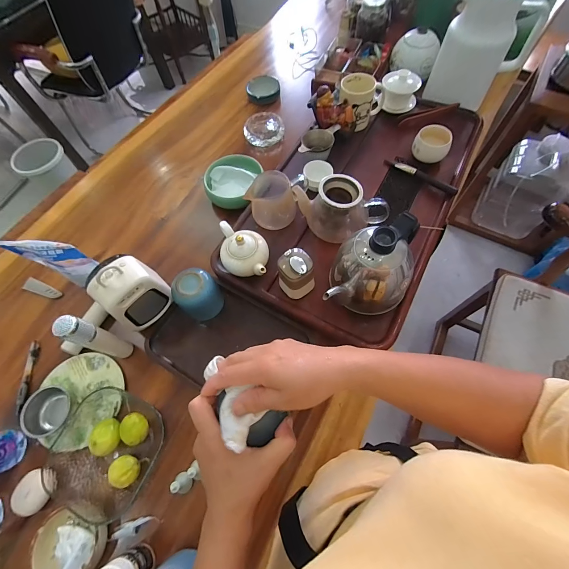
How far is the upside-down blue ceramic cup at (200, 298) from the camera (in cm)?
55.1
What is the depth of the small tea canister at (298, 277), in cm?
52.2
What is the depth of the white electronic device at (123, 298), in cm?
53.7
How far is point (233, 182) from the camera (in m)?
0.68
